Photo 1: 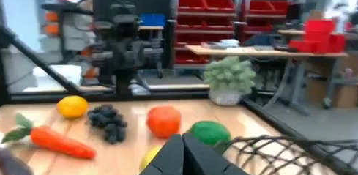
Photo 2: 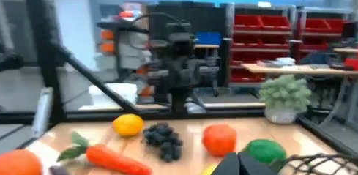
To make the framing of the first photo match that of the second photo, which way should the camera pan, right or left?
Left.

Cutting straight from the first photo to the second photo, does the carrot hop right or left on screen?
Right.

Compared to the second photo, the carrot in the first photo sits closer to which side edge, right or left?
Left.

